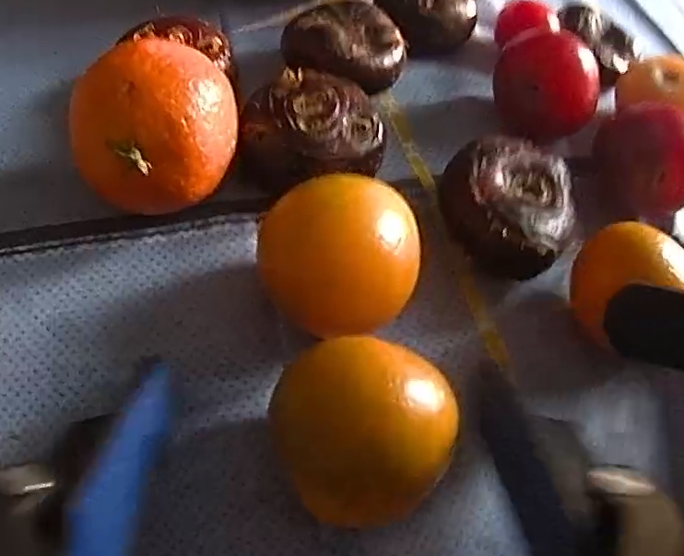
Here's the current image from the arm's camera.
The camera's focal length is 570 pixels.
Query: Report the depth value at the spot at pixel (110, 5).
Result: 20.2 centimeters
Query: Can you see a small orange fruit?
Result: yes
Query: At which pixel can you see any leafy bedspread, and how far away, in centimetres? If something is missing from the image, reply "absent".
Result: absent
